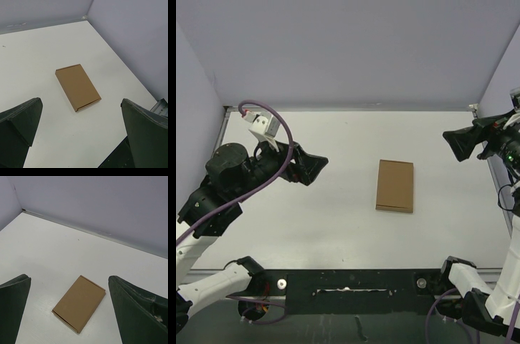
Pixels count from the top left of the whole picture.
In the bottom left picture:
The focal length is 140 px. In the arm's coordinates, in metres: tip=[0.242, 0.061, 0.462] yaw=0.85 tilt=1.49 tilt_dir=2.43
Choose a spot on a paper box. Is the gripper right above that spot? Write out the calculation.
Paper box: pixel (79, 302)
Going straight down, the gripper lands at: (84, 333)
Error right in the image ≈ -0.011 m
Error up in the image ≈ 0.111 m
Image right, in the arm's axes = (cos(yaw), sin(yaw)) = (cos(0.85), sin(0.85)) = (0.660, 0.751)
Image up, in the arm's axes = (-sin(yaw), cos(yaw)) = (-0.751, 0.660)
Move = error right × image right + error up × image up = -0.011 × (0.660, 0.751) + 0.111 × (-0.751, 0.660) = (-0.091, 0.065) m
Goal = tip + move = (0.242, 0.061) + (-0.091, 0.065) = (0.151, 0.126) m
Length of the move = √((-0.091)² + 0.065²) = 0.112 m
Lined up (within 0.02 m)? 0.112 ≥ 0.02, so no
